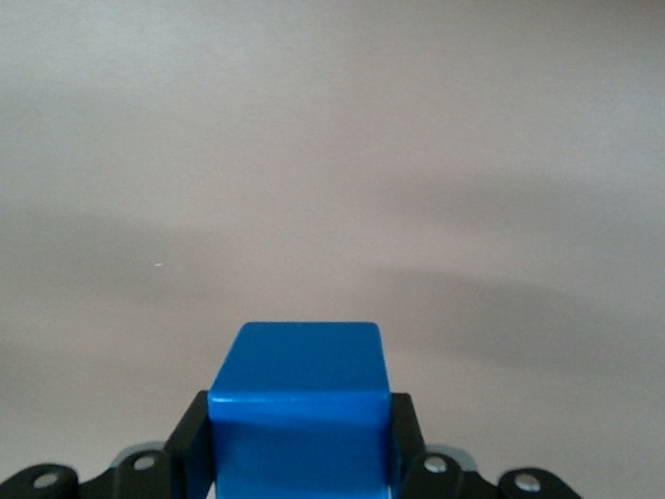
Question: Locate the blue block and estimate the distance from the camera (centimetres).
Answer: x=299, y=431, 13 centimeters

